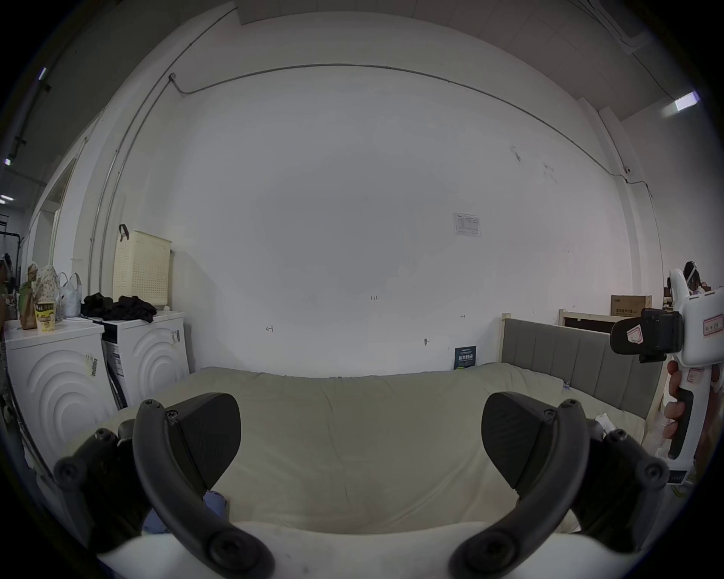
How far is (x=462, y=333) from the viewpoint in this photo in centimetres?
134.9

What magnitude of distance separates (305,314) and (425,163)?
134.9cm

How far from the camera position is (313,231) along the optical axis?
4.160ft

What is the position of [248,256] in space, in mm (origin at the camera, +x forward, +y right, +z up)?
(1230, -722, 215)

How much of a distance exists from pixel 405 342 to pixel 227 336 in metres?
1.160

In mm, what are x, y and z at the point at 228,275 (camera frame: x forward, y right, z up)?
(1216, -863, 95)

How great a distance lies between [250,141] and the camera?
123.3 cm

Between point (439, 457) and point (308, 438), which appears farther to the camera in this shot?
point (308, 438)

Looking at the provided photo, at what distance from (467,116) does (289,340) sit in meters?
2.401

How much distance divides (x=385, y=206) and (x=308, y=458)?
4.451 ft

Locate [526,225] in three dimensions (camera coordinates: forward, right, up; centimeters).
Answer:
(141.2, 138.7, 54.8)

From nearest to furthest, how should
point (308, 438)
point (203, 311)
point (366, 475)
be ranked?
point (366, 475) < point (308, 438) < point (203, 311)

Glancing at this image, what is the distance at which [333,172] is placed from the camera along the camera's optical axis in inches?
50.58

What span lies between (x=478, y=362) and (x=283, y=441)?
136.3cm

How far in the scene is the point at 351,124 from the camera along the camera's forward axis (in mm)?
1304

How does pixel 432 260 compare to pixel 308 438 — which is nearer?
pixel 308 438

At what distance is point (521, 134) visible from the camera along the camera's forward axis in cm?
145.0

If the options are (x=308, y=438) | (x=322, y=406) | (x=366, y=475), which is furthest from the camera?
(x=322, y=406)

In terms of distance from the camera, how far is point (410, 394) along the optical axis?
94.5 centimetres

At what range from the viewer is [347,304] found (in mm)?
1278

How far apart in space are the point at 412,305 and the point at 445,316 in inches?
9.61

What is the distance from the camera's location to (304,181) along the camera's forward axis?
4.157 feet

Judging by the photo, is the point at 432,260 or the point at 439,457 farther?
the point at 432,260
